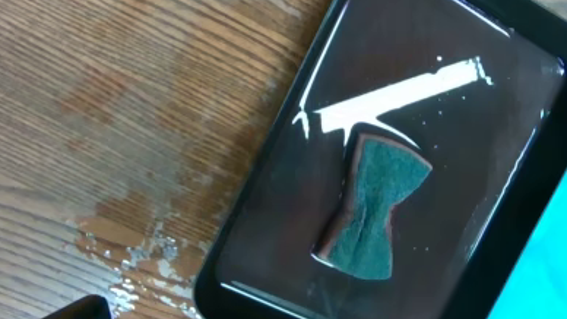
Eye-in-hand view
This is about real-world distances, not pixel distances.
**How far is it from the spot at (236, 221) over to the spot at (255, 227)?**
0.014 m

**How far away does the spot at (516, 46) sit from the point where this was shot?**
0.316 m

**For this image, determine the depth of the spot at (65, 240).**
0.333 m

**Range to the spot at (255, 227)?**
0.333 m

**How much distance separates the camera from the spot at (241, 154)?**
0.327 m

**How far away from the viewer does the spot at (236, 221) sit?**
0.332 m

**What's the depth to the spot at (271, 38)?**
0.316 m

